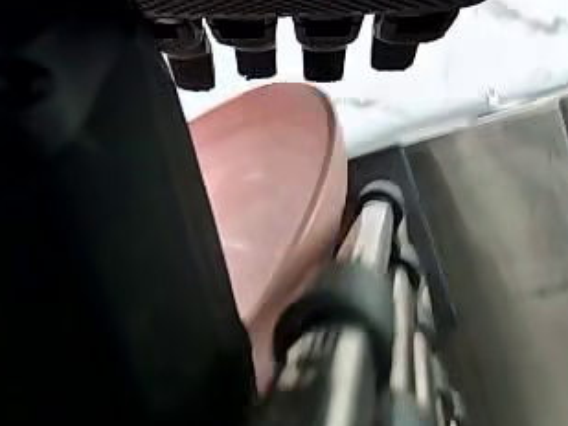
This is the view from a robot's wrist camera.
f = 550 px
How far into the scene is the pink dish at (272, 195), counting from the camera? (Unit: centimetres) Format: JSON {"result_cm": 20.8}
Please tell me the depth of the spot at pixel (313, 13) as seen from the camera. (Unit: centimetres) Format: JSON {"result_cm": 9.2}
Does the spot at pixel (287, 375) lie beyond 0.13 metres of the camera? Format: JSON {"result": false}
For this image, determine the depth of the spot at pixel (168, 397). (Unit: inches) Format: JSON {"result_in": 2.5}
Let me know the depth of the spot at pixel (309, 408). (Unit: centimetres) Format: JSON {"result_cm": 6.0}
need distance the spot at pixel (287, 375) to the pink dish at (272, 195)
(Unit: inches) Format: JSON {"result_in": 5.6}
